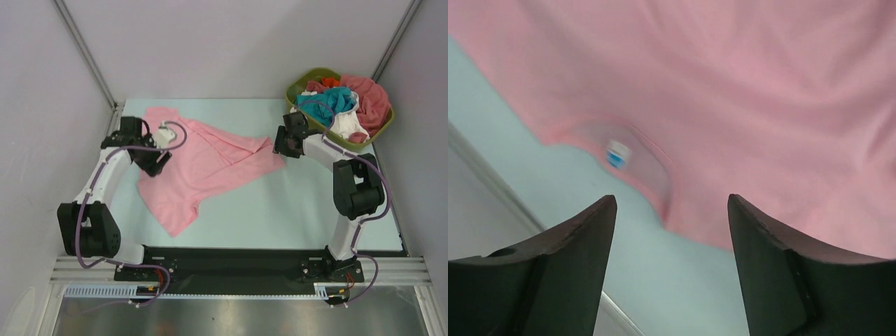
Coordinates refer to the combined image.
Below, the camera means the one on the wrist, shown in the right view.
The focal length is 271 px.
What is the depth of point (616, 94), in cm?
29.8
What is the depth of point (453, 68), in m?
0.331
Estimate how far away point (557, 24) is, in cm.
28.9
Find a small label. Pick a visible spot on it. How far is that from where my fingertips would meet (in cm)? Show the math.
Where the fingertips would meet: pixel (670, 201), depth ~ 14.9 cm
Small label: pixel (617, 153), depth ~ 31.8 cm
Forward = object depth - fingertip depth = 31.8 - 14.9 = 16.9 cm
Right of the fingertips ~ -6.5 cm
Down from the fingertips ~ -3.6 cm
Total distance = sqrt(forward**2 + right**2 + down**2) = sqrt(16.9**2 + (-6.5)**2 + (-3.6)**2) = 18.5 cm
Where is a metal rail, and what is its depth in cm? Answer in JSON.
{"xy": [499, 185], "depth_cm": 37.1}
